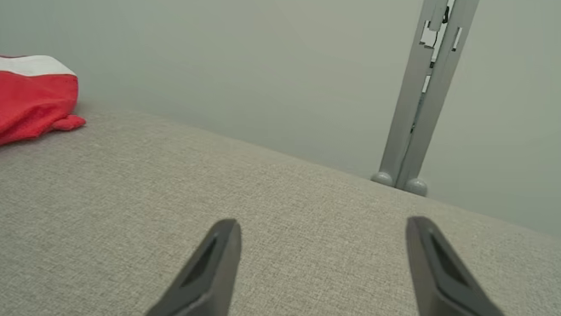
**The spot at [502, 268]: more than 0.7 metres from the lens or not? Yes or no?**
no

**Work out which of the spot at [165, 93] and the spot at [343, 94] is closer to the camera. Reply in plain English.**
When the spot at [165, 93] and the spot at [343, 94] are compared by distance to the camera, the closer is the spot at [343, 94].

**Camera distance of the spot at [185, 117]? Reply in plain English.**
Looking through the camera, the spot at [185, 117] is about 0.772 metres away.

